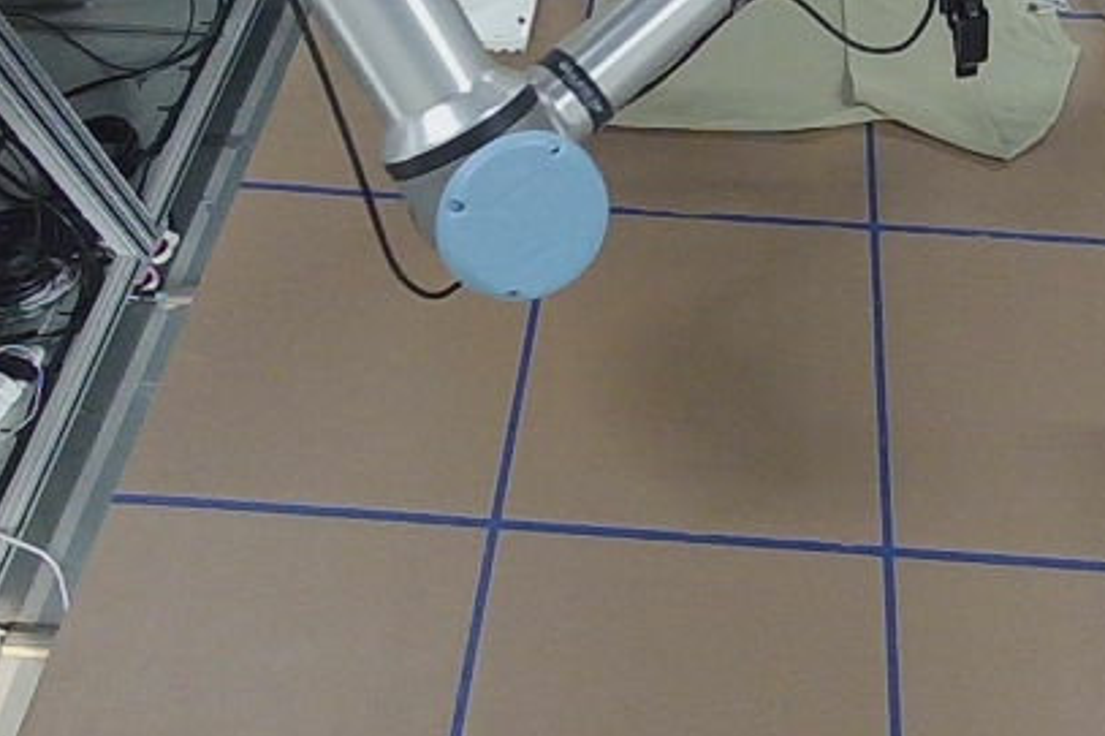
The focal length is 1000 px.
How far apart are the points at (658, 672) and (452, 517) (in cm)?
26.0
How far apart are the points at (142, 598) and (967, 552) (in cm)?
81.4
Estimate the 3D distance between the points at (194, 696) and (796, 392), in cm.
65.5
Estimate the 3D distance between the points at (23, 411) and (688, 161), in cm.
141.5
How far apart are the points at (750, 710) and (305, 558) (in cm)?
46.0
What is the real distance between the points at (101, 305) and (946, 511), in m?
1.74
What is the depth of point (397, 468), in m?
1.06
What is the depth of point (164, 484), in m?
1.05
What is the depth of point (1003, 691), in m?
0.93
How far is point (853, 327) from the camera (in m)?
1.15
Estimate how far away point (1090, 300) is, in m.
1.18
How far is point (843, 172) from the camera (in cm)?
128.8
